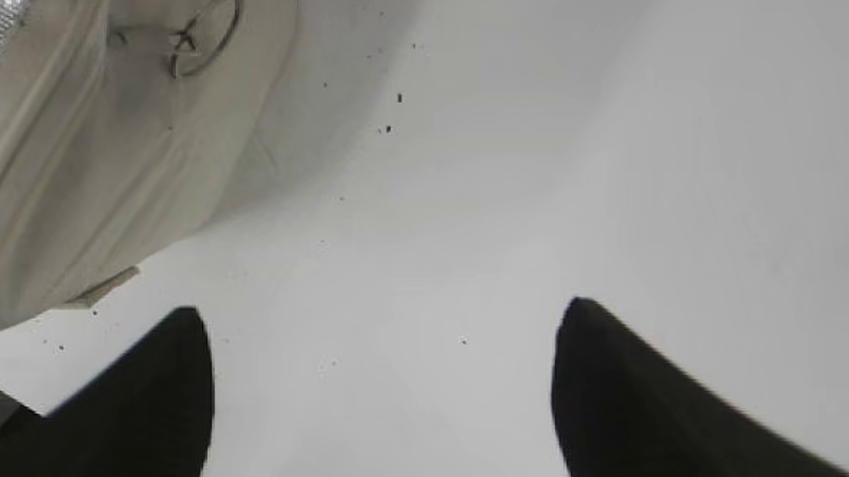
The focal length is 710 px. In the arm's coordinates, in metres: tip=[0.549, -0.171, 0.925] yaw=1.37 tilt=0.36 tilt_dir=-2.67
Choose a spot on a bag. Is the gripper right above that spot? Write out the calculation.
Bag: at (72, 170)
Going straight down, the gripper lands at: (466, 228)
Error right in the picture ≈ -0.090 m
Error up in the picture ≈ 0.028 m
Picture right, in the arm's axes = (cos(yaw), sin(yaw)) = (cos(1.37), sin(1.37)) = (0.199, 0.980)
Picture up, in the arm's axes = (-sin(yaw), cos(yaw)) = (-0.980, 0.199)
Move = error right * picture right + error up * picture up = -0.090 * (0.199, 0.980) + 0.028 * (-0.980, 0.199) = (-0.045, -0.083) m
Target = tip + move = (0.549, -0.171) + (-0.045, -0.083) = (0.504, -0.254) m
Distance to move = sqrt((-0.045)^2 + (-0.083)^2) = 0.094 m
Lined up (within 0.02 m)? 0.094 >= 0.02, so no
